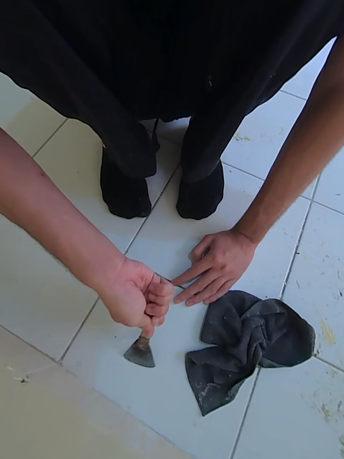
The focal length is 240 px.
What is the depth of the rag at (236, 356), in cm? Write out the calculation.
Opposite edges: (192, 391), (311, 326)
Actual size ~ 22.3 cm
Apparent size = sqrt((311 - 192)**2 + (391 - 326)**2) = 136 px
Distance = focal length * actual size / apparent size = 240 * 22.3 / 136 = 39.4 cm
